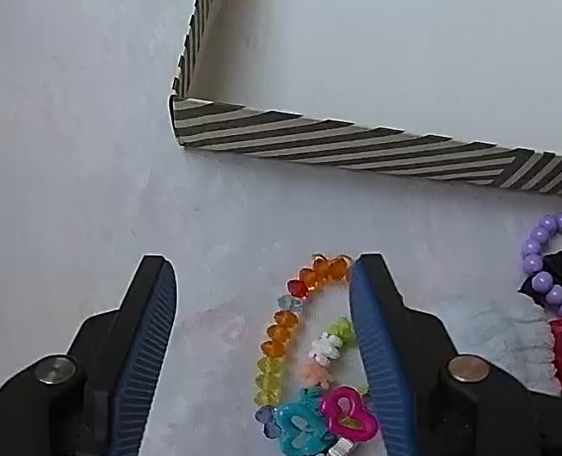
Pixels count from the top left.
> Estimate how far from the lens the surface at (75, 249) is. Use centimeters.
21.0 centimeters or so.
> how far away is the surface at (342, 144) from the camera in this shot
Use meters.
0.216 meters from the camera.
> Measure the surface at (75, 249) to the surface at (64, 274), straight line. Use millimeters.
Close to 11 millimeters.
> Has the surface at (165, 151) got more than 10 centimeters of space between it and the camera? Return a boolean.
True
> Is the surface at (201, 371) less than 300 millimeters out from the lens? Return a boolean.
True
